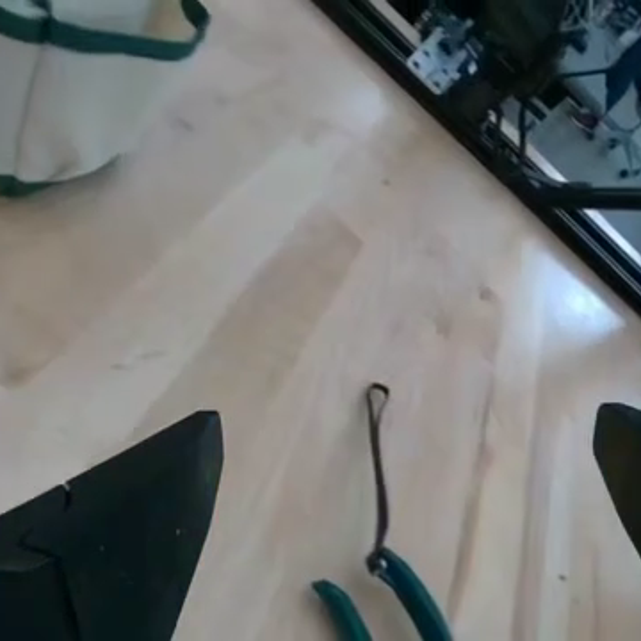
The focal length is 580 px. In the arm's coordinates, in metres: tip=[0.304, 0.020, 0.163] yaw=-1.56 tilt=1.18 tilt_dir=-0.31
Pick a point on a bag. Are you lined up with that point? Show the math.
Bag: pixel (32, 79)
Going straight down, the gripper lands at: (105, 622)
Offset right in the picture ≈ -0.101 m
Offset up in the picture ≈ 0.156 m
Picture right, in the arm's axes = (cos(yaw), sin(yaw)) = (cos(-1.56), sin(-1.56)) = (0.011, -1.000)
Picture up, in the arm's axes = (-sin(yaw), cos(yaw)) = (1.000, 0.011)
Move = offset right * picture right + offset up * picture up = -0.101 * (0.011, -1.000) + 0.156 * (1.000, 0.011) = (0.155, 0.103) m
Target = tip + move = (0.304, 0.020) + (0.155, 0.103) = (0.459, 0.123) m
Distance to move = sqrt(0.155^2 + 0.103^2) = 0.186 m
Lined up (within 0.02 m)? 0.186 >= 0.02, so no
